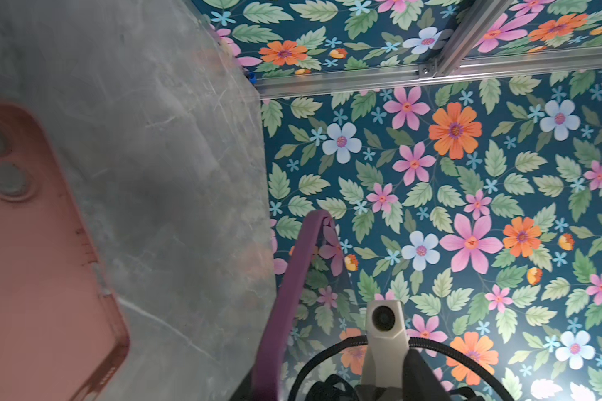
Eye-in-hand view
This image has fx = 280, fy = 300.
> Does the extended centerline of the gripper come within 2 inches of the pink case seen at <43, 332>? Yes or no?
No.
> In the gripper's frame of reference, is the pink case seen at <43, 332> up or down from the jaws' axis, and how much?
Down: 1.1 inches.
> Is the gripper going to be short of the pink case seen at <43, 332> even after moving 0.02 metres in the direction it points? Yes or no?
Yes.
